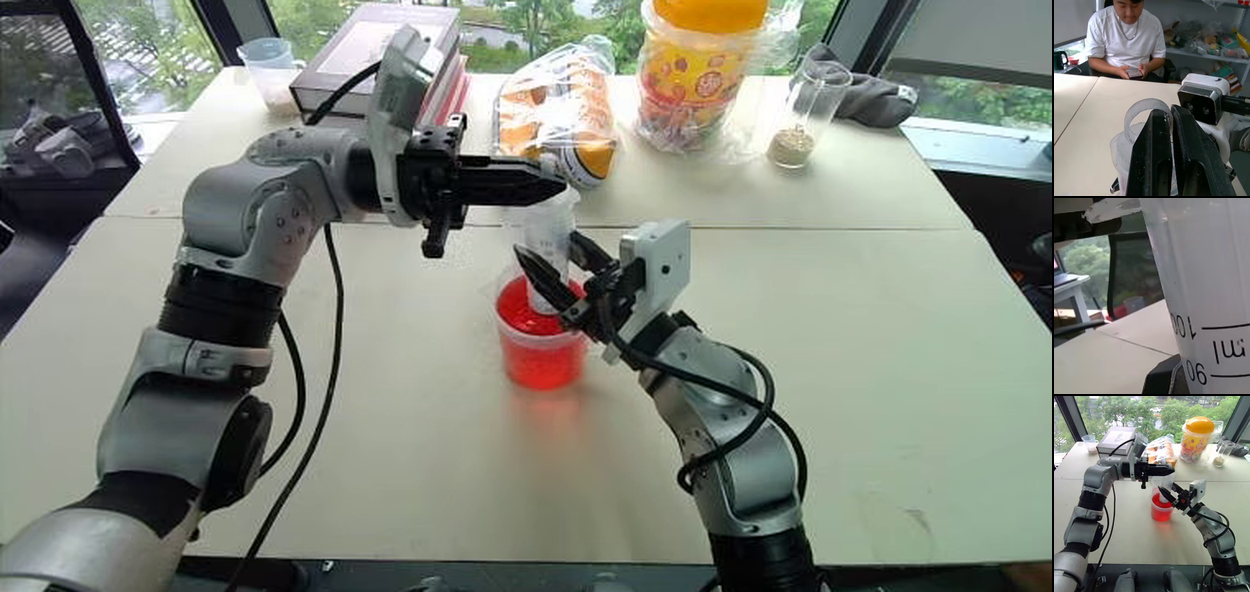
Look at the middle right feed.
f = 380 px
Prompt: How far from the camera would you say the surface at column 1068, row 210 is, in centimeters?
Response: ~12.2cm.

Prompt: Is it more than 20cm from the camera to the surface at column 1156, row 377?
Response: No.

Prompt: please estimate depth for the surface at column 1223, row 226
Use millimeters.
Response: ~69mm.

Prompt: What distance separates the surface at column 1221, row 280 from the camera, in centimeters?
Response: ~7.2cm.

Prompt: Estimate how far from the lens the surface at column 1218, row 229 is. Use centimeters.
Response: ~7.0cm.

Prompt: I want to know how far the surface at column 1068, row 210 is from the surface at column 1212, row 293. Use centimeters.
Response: ~6.6cm.

